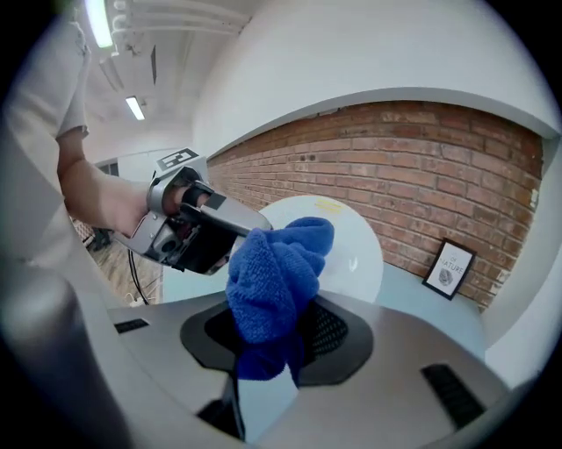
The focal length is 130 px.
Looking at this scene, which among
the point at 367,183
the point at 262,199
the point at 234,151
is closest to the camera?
the point at 367,183

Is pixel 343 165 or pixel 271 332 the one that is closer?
pixel 271 332

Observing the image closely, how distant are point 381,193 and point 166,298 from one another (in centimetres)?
94.9

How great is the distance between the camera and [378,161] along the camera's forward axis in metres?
0.45

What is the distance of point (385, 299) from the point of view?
346 millimetres

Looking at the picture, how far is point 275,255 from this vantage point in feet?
0.27

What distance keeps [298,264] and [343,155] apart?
0.66 meters

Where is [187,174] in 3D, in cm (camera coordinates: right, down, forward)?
(-10.9, -5.7, 13.1)

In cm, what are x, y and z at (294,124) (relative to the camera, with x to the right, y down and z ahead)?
(8.5, -62.0, 72.2)

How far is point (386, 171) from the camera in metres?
0.44

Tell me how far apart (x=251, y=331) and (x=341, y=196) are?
2.235 ft

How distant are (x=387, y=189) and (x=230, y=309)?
0.64 m

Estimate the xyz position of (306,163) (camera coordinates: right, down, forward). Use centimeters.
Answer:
(15.3, -35.5, 74.0)

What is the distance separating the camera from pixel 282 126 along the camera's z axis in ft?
2.62

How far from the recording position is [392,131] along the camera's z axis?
14.56 inches

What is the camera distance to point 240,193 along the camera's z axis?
156.9 centimetres

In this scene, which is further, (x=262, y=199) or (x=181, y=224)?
(x=262, y=199)

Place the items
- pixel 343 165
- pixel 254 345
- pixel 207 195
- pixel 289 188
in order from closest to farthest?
pixel 254 345 < pixel 207 195 < pixel 343 165 < pixel 289 188

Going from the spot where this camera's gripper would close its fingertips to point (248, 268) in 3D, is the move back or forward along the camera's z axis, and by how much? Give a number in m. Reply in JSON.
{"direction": "back", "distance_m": 0.035}

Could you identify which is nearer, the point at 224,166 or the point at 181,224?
the point at 181,224

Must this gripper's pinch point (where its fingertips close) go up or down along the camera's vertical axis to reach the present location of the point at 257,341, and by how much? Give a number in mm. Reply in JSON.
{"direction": "down", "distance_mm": 18}

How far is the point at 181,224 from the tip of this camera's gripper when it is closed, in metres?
0.13

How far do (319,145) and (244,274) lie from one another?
0.77 meters

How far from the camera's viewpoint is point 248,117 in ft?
2.78

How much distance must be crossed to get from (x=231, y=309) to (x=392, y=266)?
0.69 m

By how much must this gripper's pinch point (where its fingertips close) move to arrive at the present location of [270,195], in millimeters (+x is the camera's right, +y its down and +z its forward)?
(-78, -282, 984)

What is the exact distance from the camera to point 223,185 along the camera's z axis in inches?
79.50
